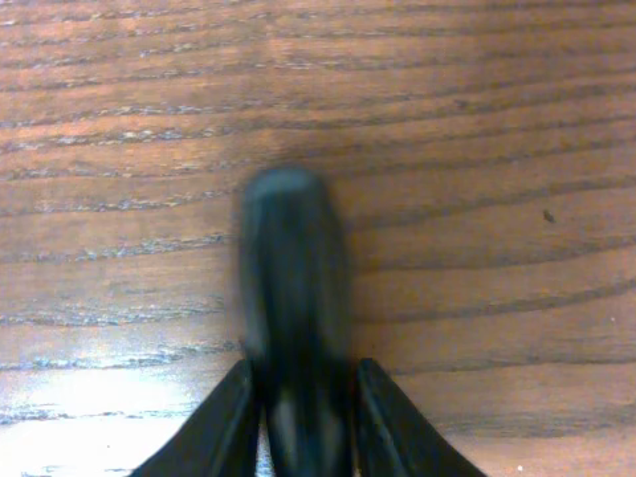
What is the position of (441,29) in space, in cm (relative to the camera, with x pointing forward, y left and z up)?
(9.9, -2.9, 4.8)

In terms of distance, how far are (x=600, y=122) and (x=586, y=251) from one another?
3.0 centimetres

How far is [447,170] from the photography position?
100 millimetres

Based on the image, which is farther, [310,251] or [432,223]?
[432,223]

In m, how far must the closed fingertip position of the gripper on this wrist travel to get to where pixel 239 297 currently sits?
0.03

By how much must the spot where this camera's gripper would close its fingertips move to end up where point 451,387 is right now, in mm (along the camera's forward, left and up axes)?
(5, -34, 0)

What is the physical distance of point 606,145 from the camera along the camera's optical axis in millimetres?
101

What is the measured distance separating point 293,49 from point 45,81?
0.06 m

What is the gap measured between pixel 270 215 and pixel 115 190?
4.2 centimetres

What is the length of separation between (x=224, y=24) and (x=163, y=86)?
2.0cm

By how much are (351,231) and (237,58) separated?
0.05 metres

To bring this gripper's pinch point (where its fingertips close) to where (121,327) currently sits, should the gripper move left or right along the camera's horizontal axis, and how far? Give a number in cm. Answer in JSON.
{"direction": "left", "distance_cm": 4.2}

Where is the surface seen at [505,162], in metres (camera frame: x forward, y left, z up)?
(0.100, -0.043, 0.018)

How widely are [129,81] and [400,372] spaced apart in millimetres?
91

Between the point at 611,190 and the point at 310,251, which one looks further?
the point at 611,190

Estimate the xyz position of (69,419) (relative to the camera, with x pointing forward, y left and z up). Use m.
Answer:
(0.097, 0.057, -0.042)

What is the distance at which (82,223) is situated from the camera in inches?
3.79

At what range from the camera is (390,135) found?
0.10 m

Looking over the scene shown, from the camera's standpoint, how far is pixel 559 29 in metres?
0.10

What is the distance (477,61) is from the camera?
0.327ft

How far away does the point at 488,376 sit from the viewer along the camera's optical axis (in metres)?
0.10

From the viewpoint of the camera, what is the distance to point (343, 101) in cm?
9.9

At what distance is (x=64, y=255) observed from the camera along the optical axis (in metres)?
0.10
